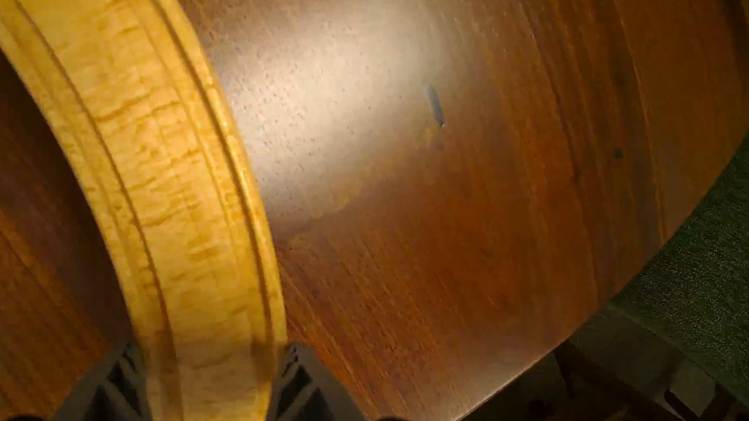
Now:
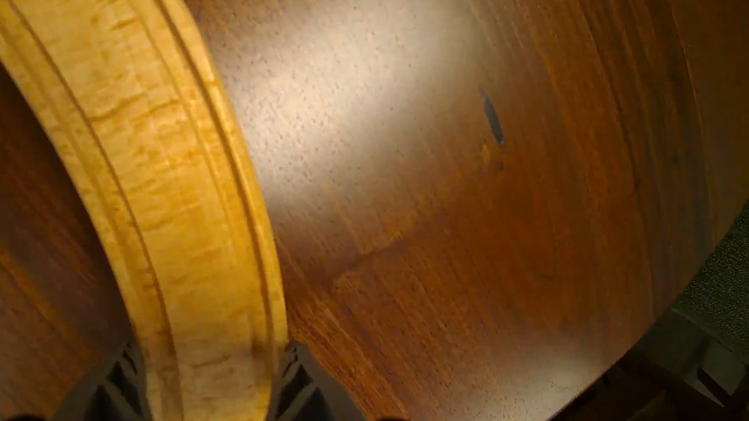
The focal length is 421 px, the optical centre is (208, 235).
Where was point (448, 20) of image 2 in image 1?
[396, 14]
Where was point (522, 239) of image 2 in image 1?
[461, 215]
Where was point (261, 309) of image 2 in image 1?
moved
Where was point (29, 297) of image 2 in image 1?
[11, 242]
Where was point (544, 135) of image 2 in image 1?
[483, 122]
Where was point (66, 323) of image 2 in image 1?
[44, 268]
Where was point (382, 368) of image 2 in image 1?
[331, 327]
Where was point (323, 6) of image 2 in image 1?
out of view
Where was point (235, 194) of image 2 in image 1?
moved
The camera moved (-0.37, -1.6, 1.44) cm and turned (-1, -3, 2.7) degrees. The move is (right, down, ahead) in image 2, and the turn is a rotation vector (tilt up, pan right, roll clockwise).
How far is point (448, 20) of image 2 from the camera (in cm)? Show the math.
Same point in image 1: (396, 14)
Lens distortion: too large to triangulate
Depth ≈ 11.0 cm
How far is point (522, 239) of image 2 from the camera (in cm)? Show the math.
Same point in image 1: (461, 215)
Lens distortion: too large to triangulate
Depth ≈ 13.2 cm
